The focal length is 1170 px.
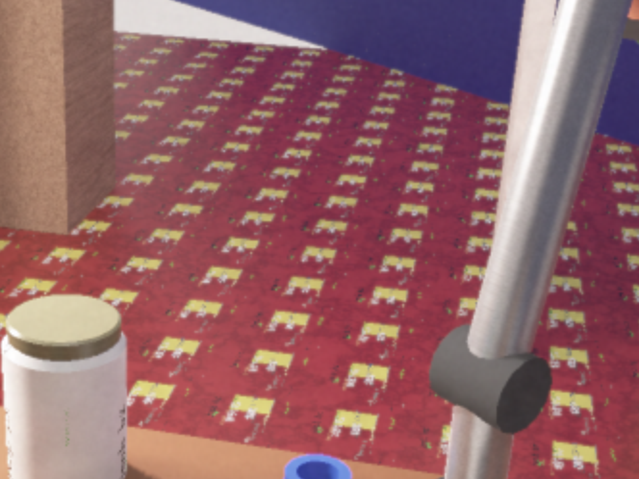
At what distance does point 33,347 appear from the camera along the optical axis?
77.6 centimetres

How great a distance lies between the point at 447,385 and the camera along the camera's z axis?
769 millimetres

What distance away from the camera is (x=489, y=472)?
0.779m

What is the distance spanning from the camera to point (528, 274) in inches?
29.03

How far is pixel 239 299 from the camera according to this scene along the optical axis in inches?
105.29

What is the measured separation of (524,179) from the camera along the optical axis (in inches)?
28.76

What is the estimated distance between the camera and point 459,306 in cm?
271.4

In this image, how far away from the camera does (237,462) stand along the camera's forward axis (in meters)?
0.893
